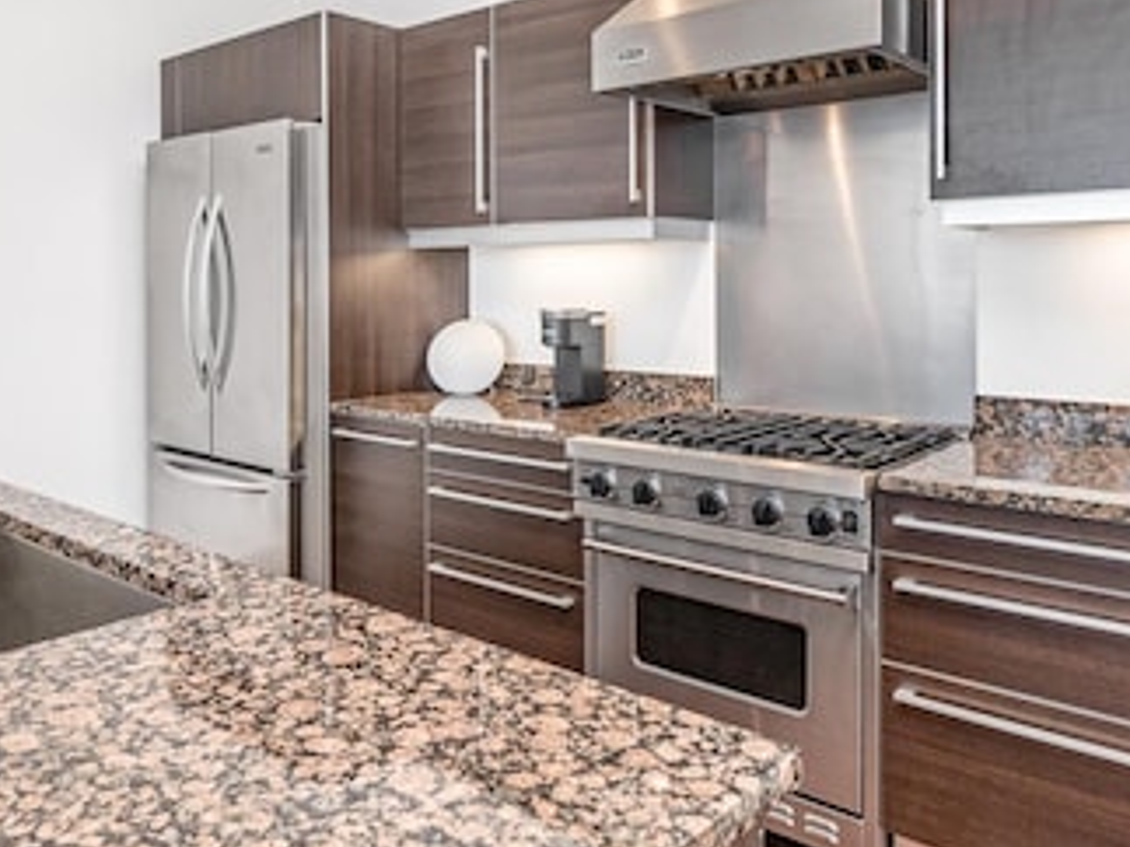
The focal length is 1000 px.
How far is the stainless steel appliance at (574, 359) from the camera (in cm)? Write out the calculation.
Edges: (573, 309), (573, 407)
Physical span ≈ 31.3 cm
Apparent span = 407 - 309 = 98 px
Distance = focal length × physical span / apparent span = 1000 × 31.3 / 98 = 319.4 cm
